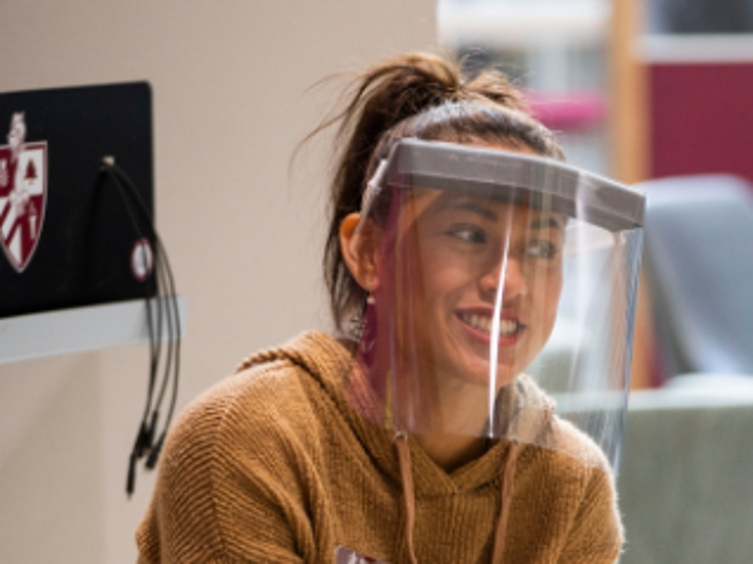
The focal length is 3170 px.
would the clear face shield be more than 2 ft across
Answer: no
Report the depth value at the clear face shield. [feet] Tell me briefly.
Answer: Maybe 8.4 ft.
